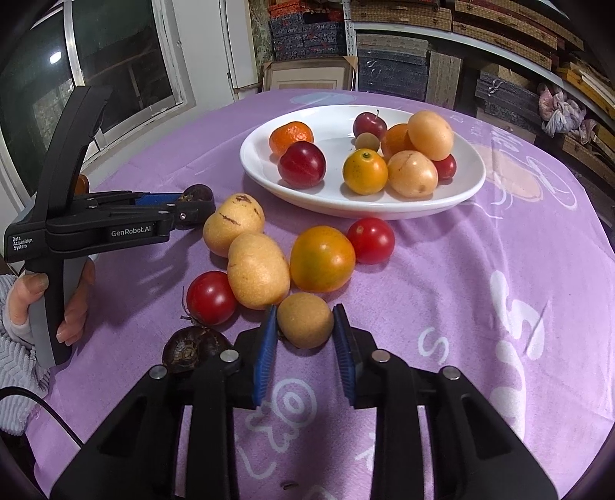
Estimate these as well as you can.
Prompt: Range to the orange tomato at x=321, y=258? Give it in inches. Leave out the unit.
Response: 4.8

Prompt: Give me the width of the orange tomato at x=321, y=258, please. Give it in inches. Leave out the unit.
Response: 1.4

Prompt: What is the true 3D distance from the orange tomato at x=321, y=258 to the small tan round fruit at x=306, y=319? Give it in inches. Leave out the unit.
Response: 1.3

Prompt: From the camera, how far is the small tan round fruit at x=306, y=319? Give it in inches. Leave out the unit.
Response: 4.4

